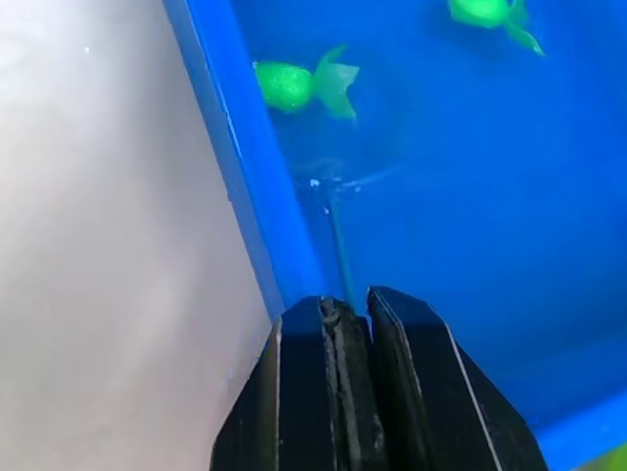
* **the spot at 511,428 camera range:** 6.1 cm
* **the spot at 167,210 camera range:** 19.0 cm
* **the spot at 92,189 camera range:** 18.6 cm
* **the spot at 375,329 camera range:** 8.0 cm
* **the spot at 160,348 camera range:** 18.2 cm
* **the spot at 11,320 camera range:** 17.1 cm
